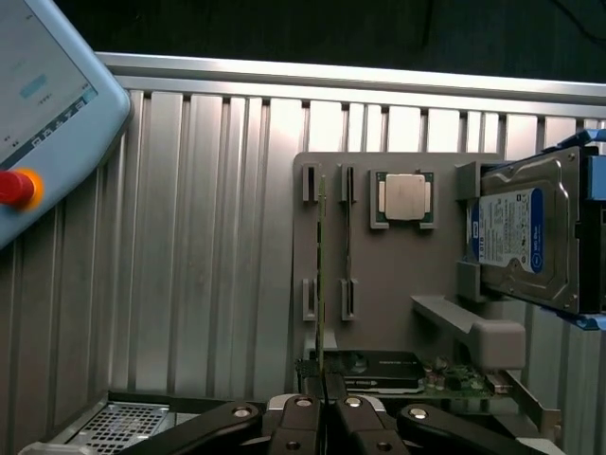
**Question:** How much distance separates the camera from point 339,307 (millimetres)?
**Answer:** 362 millimetres from the camera.

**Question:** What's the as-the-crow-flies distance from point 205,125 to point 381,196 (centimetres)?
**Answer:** approx 18.6 centimetres

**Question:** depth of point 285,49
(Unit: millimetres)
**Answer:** 1233 millimetres or so.

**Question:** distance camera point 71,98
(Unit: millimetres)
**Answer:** Point 71,98 sits about 330 millimetres away.

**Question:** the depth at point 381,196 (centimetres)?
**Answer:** Somewhere near 35.2 centimetres.

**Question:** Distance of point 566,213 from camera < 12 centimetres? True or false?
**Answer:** false

